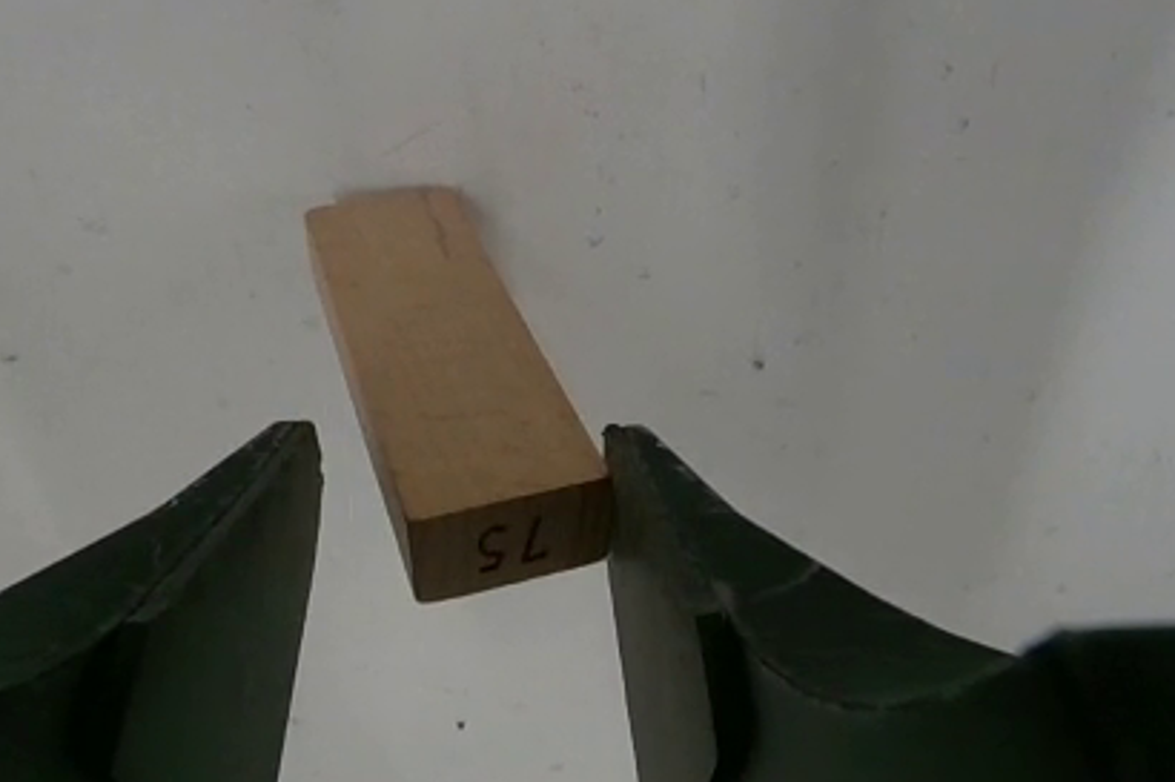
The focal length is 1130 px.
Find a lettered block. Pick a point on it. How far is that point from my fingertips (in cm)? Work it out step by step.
Where the fingertips would meet: at (451, 447), depth ≈ 14.9 cm
Lettered block: at (491, 468), depth ≈ 13.5 cm
Ahead = object depth - fingertip depth = 13.5 - 14.9 = -1.4 cm
Right of the fingertips ≈ 0.5 cm
Down from the fingertips ≈ 0.1 cm
Total distance = sqrt(ahead^2 + right^2 + down^2) = sqrt((-1.4)^2 + 0.5^2 + 0.1^2) = 1.5 cm
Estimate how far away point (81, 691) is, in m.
0.070
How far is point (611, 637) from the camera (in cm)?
24.9
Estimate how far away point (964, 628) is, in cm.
23.1
